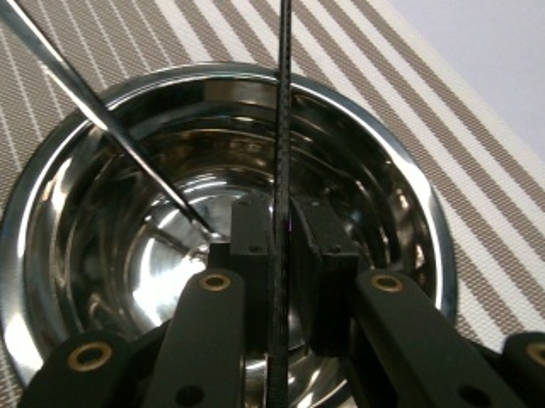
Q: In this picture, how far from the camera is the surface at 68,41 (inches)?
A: approx. 7.7 inches
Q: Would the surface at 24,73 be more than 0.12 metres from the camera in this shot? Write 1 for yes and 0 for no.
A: 1
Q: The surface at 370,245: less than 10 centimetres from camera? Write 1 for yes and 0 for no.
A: 0
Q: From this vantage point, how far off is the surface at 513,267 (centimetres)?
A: approx. 18.3 centimetres
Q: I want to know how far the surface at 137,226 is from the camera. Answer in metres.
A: approx. 0.144 metres
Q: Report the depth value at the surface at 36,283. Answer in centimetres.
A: approx. 9.6 centimetres
